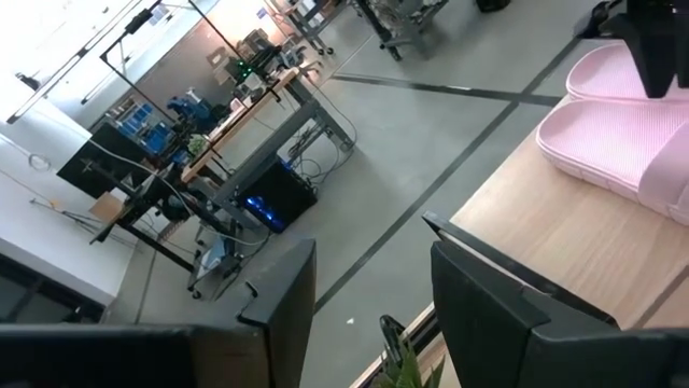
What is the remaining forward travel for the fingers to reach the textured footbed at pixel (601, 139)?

It's 24.6 cm.

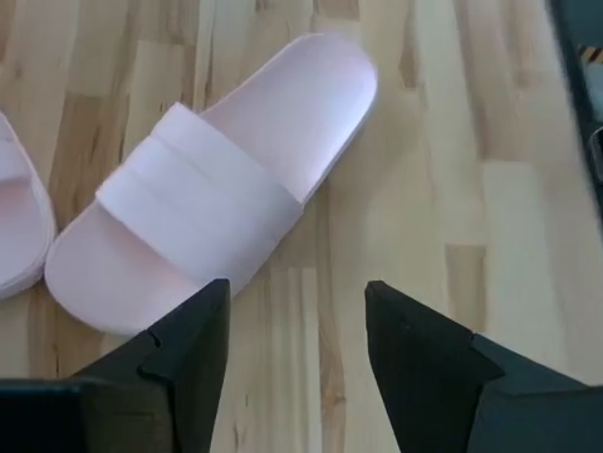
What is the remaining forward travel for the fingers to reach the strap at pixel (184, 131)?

It's 12.4 cm.

